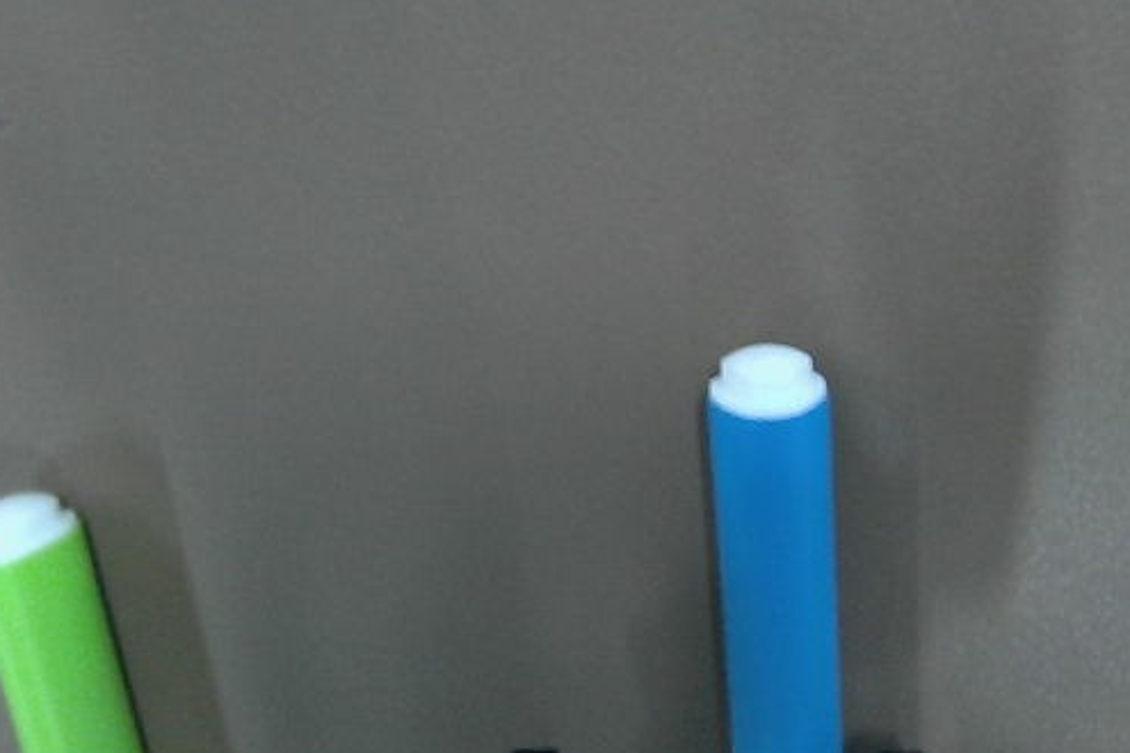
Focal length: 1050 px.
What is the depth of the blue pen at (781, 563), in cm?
13.8
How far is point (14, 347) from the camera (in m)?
0.152
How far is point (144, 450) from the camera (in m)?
0.153
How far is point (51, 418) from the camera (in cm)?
15.4
